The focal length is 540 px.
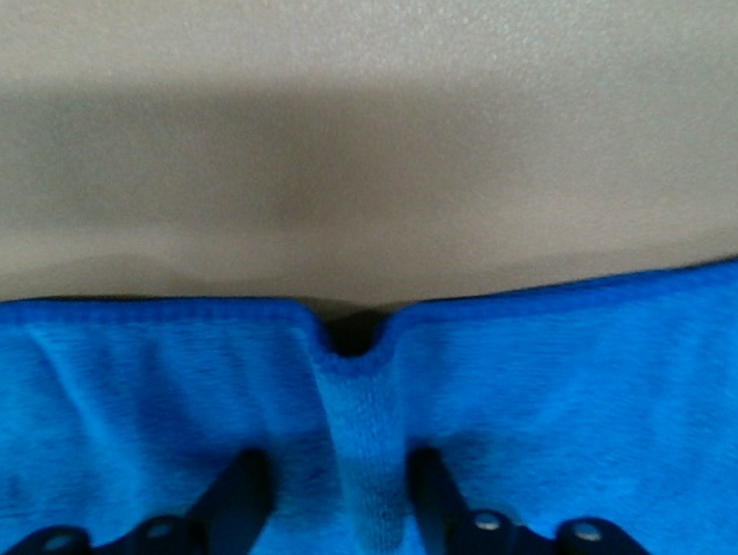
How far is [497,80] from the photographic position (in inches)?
4.71

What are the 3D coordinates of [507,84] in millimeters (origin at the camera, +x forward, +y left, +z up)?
(120, -31, 43)

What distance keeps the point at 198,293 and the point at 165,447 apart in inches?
1.87

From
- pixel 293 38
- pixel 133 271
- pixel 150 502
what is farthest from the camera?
pixel 150 502

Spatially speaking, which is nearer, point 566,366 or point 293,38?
point 293,38

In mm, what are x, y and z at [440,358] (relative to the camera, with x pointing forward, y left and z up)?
(138, -18, -21)

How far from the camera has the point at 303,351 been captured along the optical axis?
139 mm

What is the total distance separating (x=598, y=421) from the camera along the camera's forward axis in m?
0.151

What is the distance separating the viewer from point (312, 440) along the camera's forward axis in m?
0.151

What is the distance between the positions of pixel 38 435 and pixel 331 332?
3.53 inches

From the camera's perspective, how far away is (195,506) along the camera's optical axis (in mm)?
123

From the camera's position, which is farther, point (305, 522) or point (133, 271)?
point (305, 522)

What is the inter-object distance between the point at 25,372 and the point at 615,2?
0.559ft

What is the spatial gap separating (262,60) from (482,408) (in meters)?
0.103

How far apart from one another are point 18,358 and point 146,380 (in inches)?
1.33

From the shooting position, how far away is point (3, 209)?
13.2cm

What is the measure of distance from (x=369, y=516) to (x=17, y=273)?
112 millimetres

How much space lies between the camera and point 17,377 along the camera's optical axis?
14.6 cm

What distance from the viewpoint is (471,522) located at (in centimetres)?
11.3

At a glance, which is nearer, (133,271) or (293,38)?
(293,38)

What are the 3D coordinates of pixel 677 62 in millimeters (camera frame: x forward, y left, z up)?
(118, -68, 47)

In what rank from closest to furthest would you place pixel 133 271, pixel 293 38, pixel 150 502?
pixel 293 38 < pixel 133 271 < pixel 150 502

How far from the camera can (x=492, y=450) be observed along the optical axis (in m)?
0.152
